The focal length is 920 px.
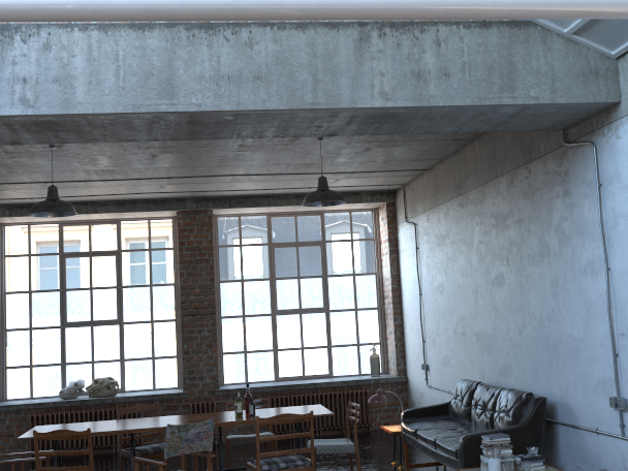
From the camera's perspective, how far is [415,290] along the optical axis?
14.2 meters

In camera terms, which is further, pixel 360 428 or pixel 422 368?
pixel 360 428

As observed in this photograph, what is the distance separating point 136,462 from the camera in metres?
8.87

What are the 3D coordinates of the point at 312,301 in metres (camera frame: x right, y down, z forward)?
(-0.02, 1.12, 15.82)

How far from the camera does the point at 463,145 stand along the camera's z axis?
1133cm

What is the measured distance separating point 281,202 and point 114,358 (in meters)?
3.77

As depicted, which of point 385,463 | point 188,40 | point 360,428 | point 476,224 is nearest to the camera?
point 188,40

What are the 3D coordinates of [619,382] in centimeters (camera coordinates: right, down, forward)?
(248, 119, 741)

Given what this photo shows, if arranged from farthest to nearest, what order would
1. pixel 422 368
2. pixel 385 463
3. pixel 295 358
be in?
pixel 295 358, pixel 422 368, pixel 385 463

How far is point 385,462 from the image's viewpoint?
11.8 m

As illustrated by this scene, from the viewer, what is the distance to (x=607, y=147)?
7367 mm

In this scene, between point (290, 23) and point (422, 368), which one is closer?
point (290, 23)

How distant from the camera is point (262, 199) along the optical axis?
15.0 meters

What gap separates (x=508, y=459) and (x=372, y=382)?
23.2 feet

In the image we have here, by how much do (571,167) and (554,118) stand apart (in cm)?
69

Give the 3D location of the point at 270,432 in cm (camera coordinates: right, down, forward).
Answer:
(-53, 238, 1124)

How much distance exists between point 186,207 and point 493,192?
20.0 ft

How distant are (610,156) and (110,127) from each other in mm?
3985

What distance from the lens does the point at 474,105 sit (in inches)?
274

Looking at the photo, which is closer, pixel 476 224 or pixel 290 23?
pixel 290 23

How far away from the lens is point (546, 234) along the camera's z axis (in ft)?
28.8

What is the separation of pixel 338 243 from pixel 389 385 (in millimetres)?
2619

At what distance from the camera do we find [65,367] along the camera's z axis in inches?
599
